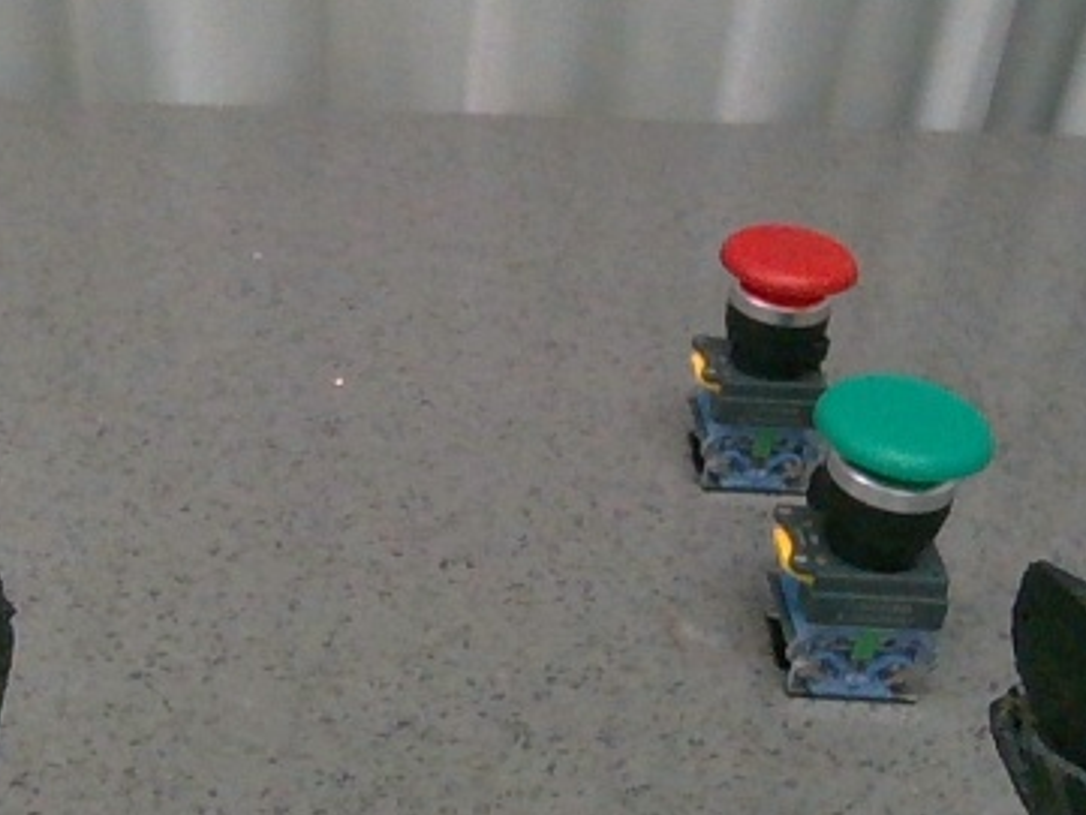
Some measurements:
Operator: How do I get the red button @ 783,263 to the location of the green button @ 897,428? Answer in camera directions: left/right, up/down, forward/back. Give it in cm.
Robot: 0.1 right; 4.1 down; 7.2 back
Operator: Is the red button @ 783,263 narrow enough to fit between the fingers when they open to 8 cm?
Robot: yep
